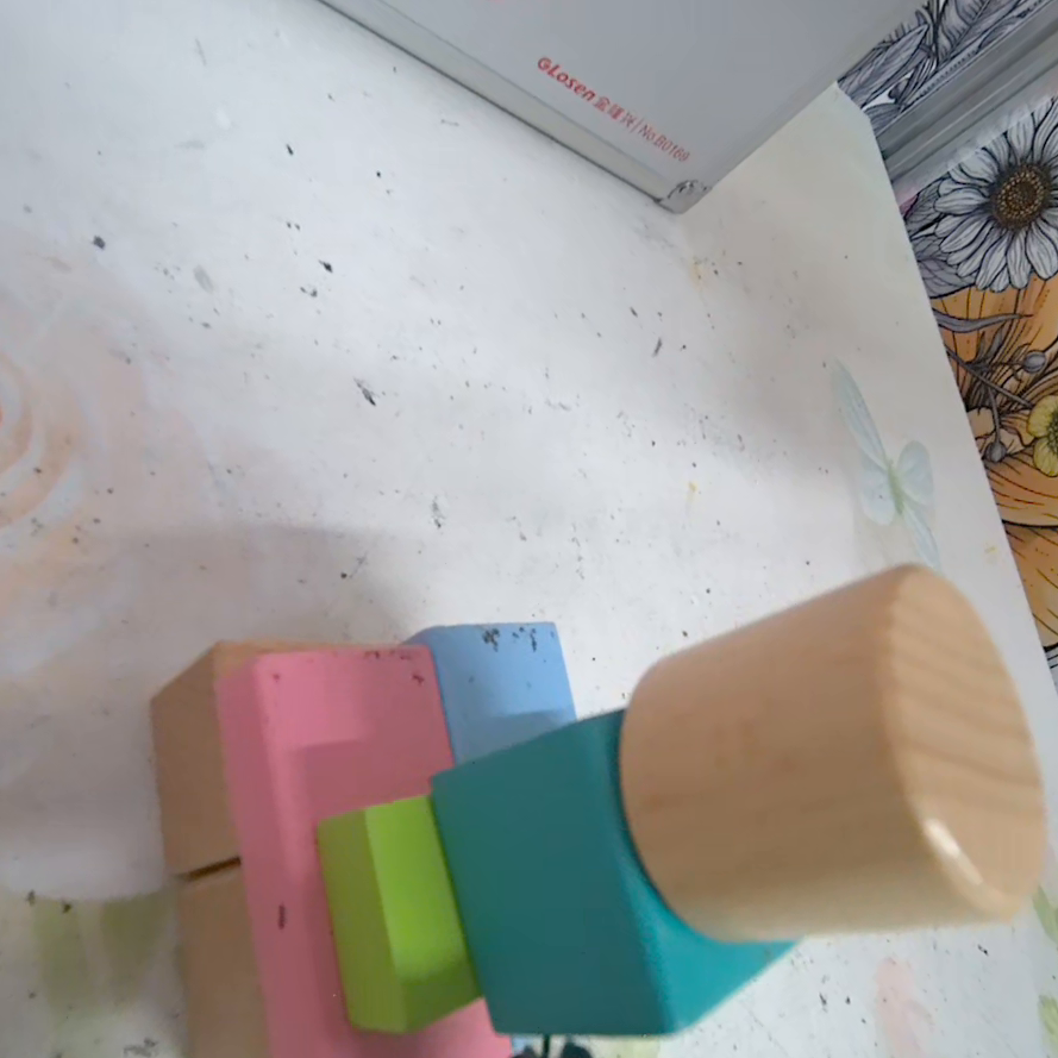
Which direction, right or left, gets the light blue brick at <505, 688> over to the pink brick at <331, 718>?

Left.

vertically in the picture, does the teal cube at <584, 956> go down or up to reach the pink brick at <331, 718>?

Up.

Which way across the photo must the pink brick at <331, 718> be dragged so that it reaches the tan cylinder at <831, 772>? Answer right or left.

Right.

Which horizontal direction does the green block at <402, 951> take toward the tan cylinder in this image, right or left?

Right.

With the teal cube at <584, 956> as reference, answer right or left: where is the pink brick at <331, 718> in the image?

Left.

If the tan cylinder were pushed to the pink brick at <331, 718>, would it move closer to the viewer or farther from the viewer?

Farther.

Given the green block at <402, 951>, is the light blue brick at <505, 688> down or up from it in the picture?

Up.

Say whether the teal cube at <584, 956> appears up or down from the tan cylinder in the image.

Down.

